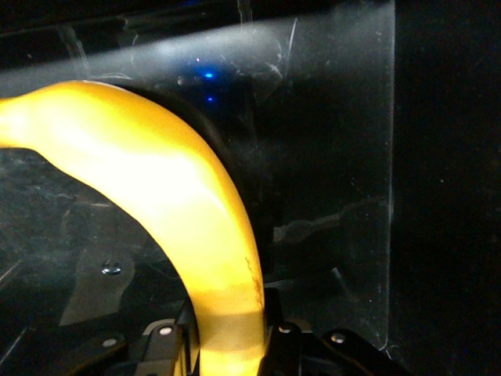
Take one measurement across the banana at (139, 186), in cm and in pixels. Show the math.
Actual size ≈ 11.9 cm
Opposite edges: (49, 85), (265, 328)
Apparent size = sqrt((265 - 49)^2 + (328 - 85)^2) = 325 px
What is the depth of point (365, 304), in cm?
18.7
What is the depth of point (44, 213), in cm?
14.1
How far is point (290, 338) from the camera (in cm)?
11.1
